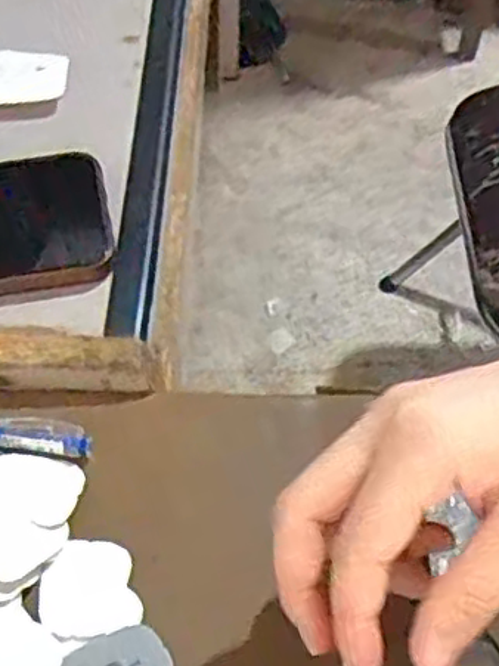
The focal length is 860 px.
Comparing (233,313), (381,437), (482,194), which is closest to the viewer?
(381,437)

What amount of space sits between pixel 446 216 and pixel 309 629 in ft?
3.987

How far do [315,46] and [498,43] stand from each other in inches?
13.38

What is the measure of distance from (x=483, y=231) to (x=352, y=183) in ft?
2.059

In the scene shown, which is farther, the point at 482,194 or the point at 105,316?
the point at 482,194

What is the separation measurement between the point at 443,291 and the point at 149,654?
111.4 centimetres

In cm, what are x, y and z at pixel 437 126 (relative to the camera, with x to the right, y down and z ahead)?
(33.5, -36.7, 159.7)

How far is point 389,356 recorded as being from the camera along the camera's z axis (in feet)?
4.286

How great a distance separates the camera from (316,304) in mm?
1351

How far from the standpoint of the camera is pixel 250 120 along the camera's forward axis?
1600 millimetres

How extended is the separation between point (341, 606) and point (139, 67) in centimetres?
34.6

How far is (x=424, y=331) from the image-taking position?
1.318m

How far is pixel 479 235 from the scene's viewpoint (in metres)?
0.906

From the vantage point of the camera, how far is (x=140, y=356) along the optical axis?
37.2cm

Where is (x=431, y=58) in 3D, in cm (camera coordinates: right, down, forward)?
(34.3, -51.7, 169.7)

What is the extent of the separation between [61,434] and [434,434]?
0.167 meters

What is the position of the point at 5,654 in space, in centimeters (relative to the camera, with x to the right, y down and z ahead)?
(-8.9, 11.8, 30.1)

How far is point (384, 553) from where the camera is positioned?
256 millimetres

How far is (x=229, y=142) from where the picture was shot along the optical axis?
155.9cm

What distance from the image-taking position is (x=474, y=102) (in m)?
1.050

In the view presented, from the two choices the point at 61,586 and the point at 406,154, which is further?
the point at 406,154

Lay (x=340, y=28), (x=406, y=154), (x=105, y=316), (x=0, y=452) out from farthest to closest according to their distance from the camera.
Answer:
1. (x=340, y=28)
2. (x=406, y=154)
3. (x=105, y=316)
4. (x=0, y=452)

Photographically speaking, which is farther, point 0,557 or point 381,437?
point 0,557
